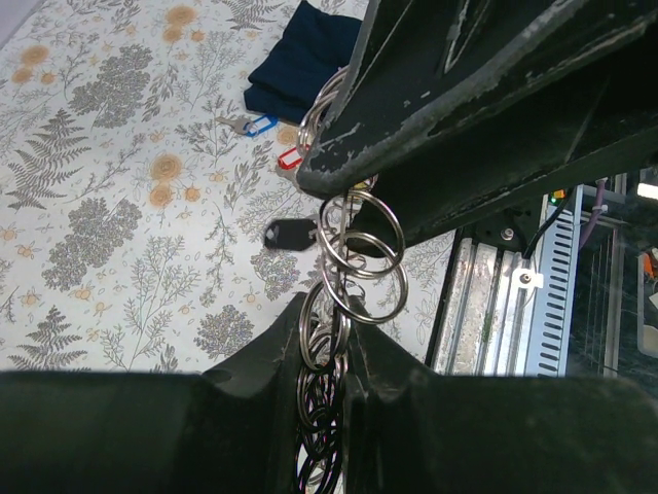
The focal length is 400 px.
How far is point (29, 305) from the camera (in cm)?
43.7
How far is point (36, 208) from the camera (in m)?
0.48
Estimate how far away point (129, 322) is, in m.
0.43
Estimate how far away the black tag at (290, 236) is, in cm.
47.7
